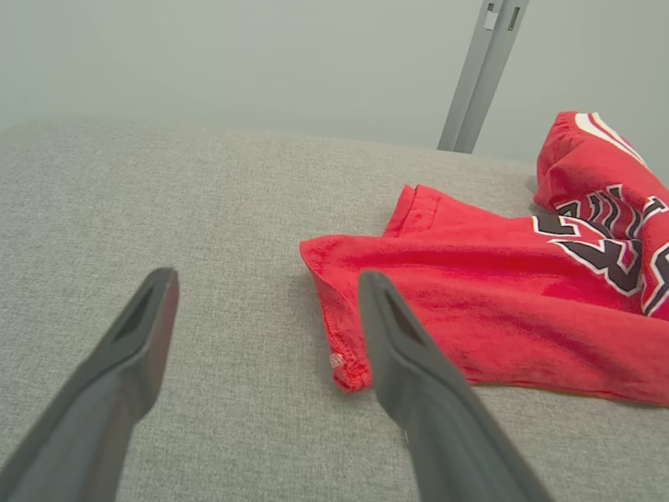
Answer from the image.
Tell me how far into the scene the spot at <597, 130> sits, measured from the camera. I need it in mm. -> 406
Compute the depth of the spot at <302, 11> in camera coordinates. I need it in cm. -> 72
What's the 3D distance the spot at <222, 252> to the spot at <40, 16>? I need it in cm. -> 69
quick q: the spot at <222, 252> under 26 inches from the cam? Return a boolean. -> true
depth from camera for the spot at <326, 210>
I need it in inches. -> 14
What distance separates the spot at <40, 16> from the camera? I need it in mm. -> 674
